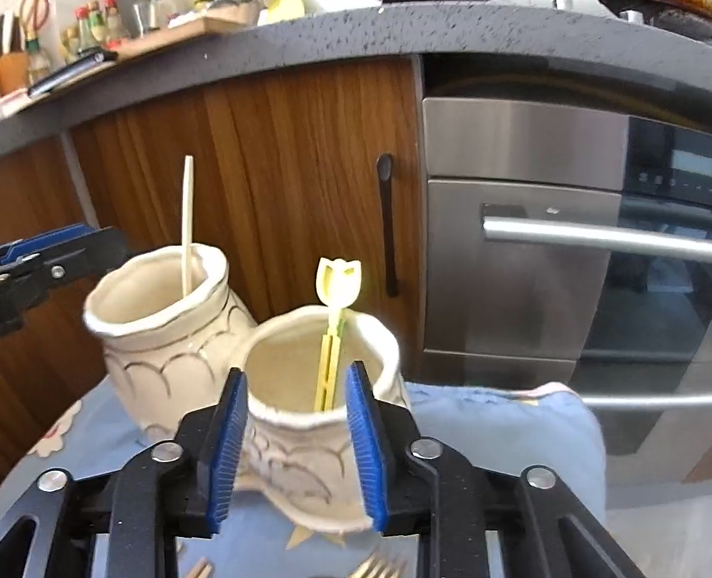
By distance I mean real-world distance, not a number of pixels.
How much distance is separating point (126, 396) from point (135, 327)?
0.050 metres

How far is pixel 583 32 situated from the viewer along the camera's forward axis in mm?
218

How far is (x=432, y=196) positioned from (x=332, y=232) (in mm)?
113

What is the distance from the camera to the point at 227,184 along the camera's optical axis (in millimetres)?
404

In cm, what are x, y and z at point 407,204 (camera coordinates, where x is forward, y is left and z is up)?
(37.1, -5.2, 8.2)

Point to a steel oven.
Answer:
(614, 257)

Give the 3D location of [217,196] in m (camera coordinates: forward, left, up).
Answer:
(0.414, 0.156, 0.107)

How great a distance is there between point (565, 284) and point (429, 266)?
6.01 inches

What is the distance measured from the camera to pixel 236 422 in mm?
91

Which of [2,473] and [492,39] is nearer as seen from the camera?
[492,39]

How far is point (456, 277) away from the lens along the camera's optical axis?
0.402m

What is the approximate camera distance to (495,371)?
18.00 inches

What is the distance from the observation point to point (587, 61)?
0.232 meters

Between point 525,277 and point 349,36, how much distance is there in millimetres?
286

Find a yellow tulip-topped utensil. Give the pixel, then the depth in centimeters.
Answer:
[337,326], 20.0 centimeters

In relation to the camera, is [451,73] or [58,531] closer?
[58,531]

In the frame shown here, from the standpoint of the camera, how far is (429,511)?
68 mm

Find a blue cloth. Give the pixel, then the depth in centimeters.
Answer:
(501, 427), 26.1 centimeters

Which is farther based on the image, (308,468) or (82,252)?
(308,468)

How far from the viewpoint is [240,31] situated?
0.916ft

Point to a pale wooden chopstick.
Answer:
[188,225]
